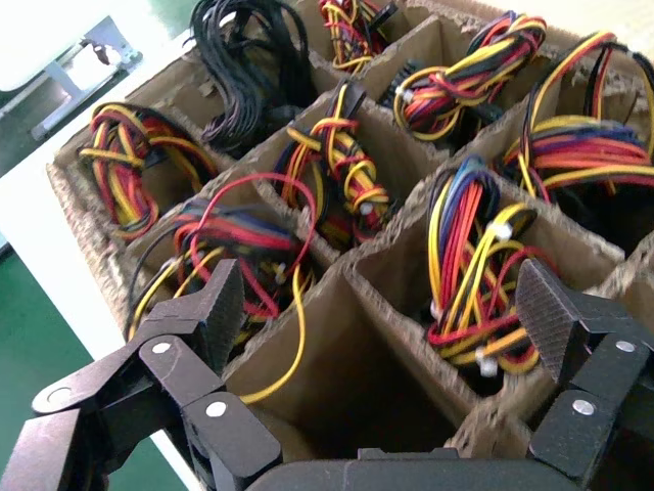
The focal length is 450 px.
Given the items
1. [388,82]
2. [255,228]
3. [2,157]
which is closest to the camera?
[255,228]

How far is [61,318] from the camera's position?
1442 mm

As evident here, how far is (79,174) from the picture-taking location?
297mm

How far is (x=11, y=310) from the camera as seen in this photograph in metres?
1.516

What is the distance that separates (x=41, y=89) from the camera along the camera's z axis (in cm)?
221.0

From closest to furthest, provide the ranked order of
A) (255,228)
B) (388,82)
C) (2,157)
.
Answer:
(255,228) < (388,82) < (2,157)

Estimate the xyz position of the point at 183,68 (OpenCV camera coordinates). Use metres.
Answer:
(-0.099, -0.123, 0.315)

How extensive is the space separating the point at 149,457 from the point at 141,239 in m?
1.042

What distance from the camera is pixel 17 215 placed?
738mm

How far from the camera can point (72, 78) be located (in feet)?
7.153

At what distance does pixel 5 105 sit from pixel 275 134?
232.4 cm

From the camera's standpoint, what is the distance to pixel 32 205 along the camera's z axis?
0.738 metres

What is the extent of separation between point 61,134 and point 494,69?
828mm

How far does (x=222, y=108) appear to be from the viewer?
33.6 cm

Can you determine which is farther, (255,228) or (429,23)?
(429,23)

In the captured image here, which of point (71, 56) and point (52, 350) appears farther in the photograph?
point (71, 56)

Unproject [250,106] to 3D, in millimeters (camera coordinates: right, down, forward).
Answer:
(-44, -80, 261)

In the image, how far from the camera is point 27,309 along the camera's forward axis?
4.924ft

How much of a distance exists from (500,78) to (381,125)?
0.067 metres

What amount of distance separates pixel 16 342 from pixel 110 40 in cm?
96.9

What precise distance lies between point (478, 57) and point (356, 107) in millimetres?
68

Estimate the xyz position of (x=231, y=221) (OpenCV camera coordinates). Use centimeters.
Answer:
(-4.7, -1.2, 22.6)
